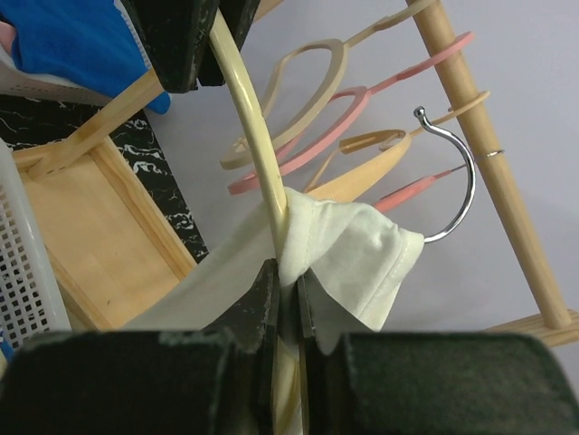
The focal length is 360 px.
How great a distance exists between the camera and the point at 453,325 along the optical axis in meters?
0.666

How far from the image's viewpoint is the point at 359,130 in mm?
661

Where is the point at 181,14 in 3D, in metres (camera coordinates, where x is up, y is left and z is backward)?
(0.056, 0.030, -0.095)

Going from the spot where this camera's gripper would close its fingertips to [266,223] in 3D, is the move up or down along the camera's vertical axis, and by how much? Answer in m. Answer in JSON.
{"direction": "up", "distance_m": 0.019}

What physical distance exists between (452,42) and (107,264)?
0.562 m

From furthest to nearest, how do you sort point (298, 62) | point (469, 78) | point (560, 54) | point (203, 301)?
point (298, 62) → point (560, 54) → point (469, 78) → point (203, 301)

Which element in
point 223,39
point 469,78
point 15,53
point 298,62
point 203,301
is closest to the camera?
point 223,39

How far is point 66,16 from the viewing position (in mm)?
535

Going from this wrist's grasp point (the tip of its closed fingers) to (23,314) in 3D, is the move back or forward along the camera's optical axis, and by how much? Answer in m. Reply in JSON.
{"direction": "forward", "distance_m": 0.221}

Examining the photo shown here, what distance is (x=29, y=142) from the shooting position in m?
0.538

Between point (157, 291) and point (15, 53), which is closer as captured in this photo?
point (15, 53)

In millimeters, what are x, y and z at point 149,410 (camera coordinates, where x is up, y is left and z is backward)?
(-16, 12, -30)

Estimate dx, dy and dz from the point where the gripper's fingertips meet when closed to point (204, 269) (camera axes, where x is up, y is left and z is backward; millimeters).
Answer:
(-2, 37, -7)

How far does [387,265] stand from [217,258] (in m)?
0.071

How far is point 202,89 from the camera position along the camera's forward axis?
2.463 ft

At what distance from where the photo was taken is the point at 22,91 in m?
0.533

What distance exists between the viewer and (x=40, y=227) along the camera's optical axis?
494 millimetres

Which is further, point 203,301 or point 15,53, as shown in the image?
point 15,53

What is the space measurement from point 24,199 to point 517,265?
729 mm

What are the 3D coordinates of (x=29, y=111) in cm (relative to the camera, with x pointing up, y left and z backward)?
(17.6, 42.1, -55.9)

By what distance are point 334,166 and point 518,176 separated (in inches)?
12.51

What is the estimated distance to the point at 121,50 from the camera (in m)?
0.614

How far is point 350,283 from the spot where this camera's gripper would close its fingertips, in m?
0.027

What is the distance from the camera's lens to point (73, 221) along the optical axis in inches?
21.33

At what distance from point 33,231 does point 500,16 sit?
72.5cm

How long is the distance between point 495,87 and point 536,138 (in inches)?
4.21

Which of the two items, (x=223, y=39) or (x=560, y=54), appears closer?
(x=223, y=39)
